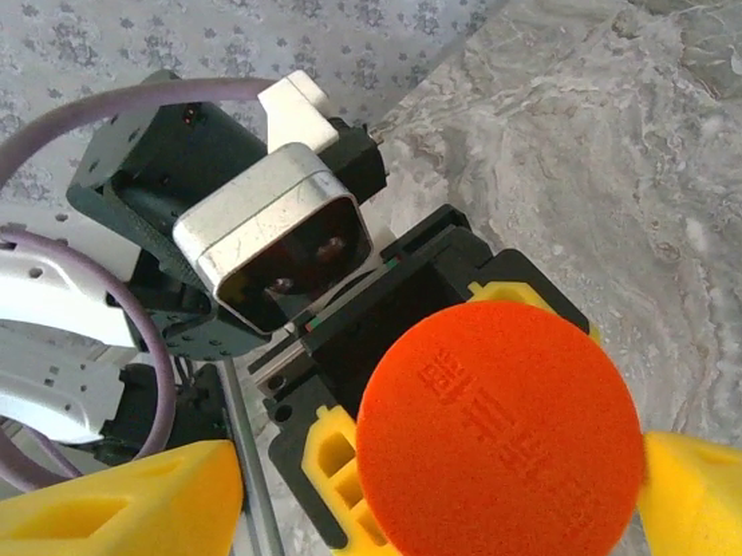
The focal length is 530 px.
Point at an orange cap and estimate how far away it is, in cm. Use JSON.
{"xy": [501, 440], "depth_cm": 8.7}
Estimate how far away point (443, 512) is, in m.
0.084
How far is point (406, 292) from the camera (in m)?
0.182
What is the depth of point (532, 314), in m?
0.096
